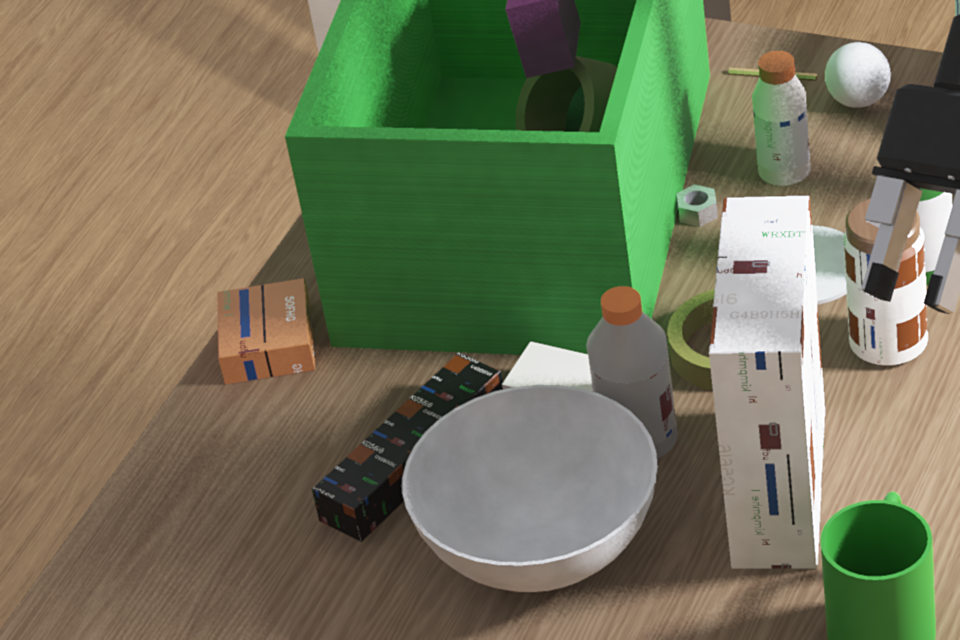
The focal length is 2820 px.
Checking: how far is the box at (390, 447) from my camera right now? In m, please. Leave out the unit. 2.17
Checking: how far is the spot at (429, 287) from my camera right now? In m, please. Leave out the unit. 2.26
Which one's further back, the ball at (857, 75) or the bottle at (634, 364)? ball
